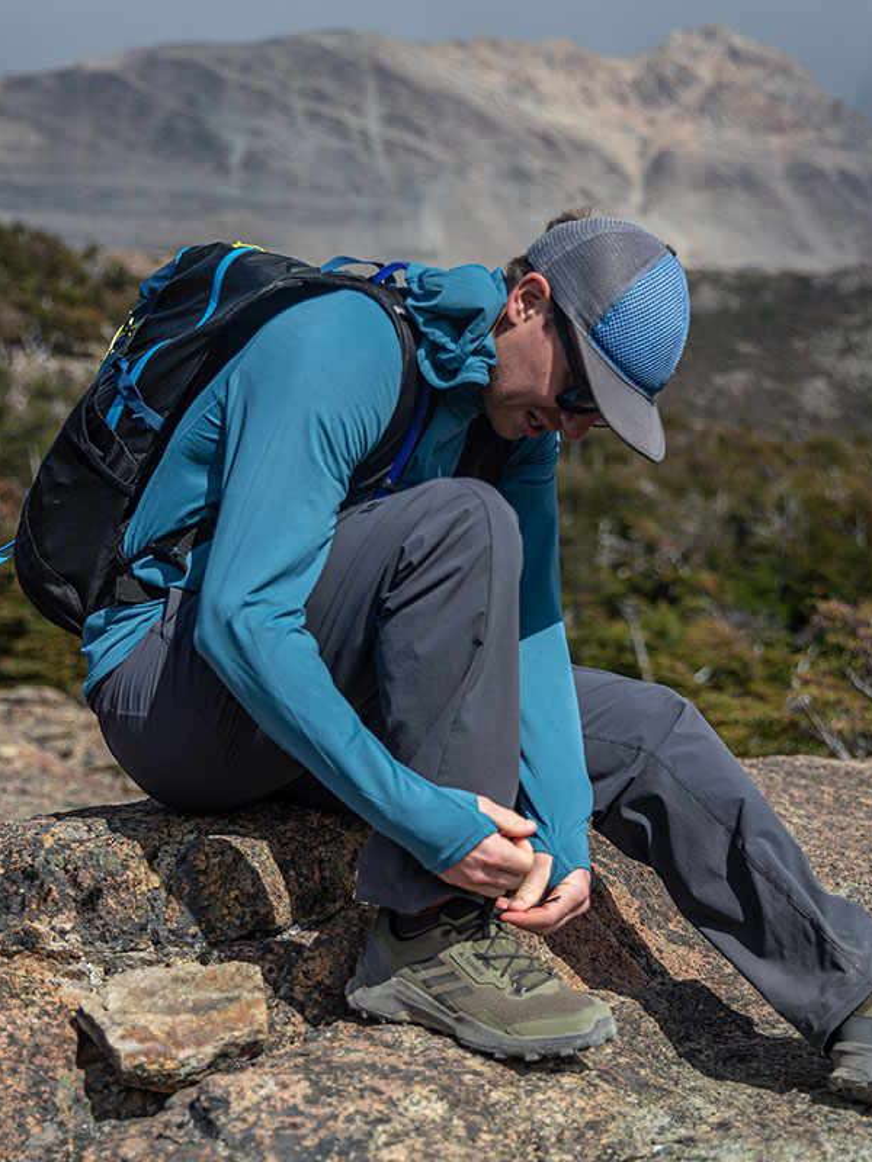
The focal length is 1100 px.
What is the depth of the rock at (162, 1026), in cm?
177.0
